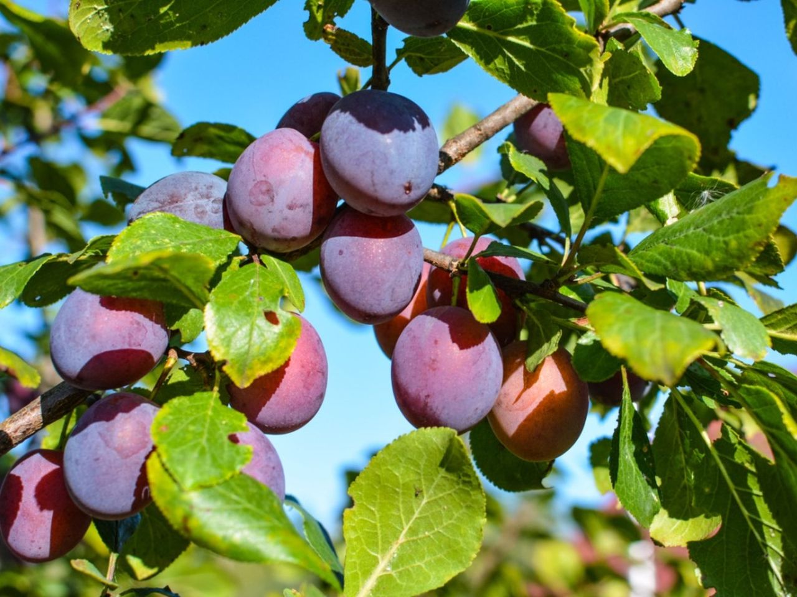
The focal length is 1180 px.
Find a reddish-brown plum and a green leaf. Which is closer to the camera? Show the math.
Reddish-brown plum: at (446, 370), depth: about 44.1 cm
Green leaf: at (234, 520), depth: about 36.1 cm
Compare the depths: 36.1 < 44.1
Answer: green leaf
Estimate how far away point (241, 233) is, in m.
0.45
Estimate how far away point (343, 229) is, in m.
0.44
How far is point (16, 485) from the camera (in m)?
0.45
